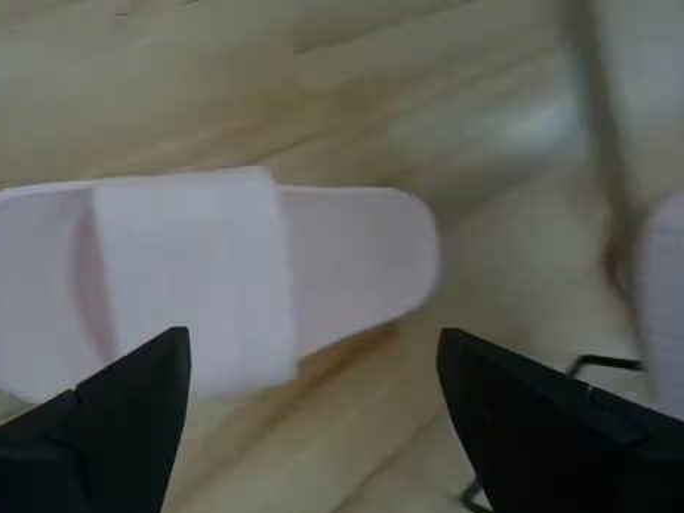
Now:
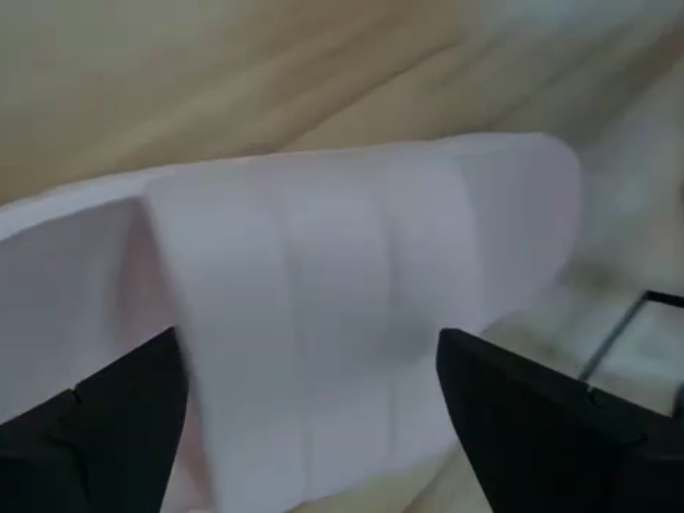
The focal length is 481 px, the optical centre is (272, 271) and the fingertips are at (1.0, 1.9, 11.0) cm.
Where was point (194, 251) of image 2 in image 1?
[116, 231]
